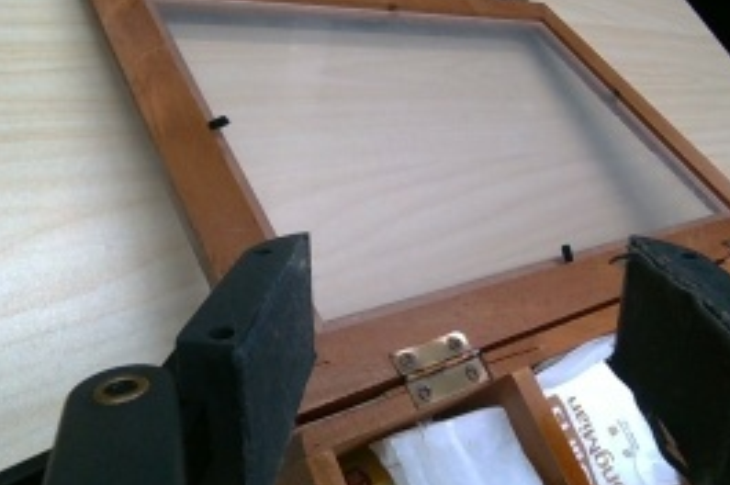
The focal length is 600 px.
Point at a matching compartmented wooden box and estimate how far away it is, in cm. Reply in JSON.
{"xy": [395, 119], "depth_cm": 27.1}
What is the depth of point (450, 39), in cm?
32.5
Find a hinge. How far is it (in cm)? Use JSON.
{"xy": [442, 367], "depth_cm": 15.3}
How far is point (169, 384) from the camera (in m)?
0.068
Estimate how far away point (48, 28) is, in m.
0.210
